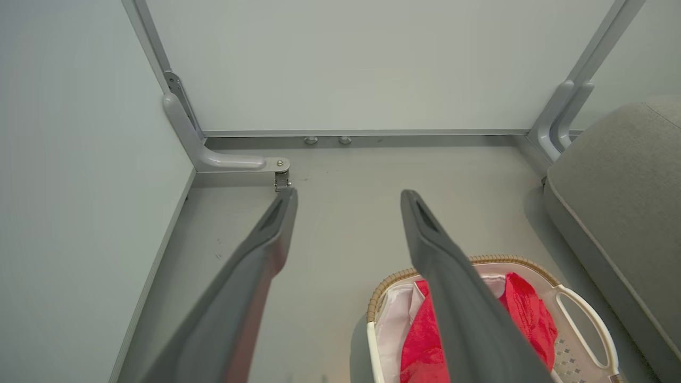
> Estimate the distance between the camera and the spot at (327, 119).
636 millimeters.
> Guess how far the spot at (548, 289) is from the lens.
360 millimeters.
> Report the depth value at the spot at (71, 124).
258 millimeters.
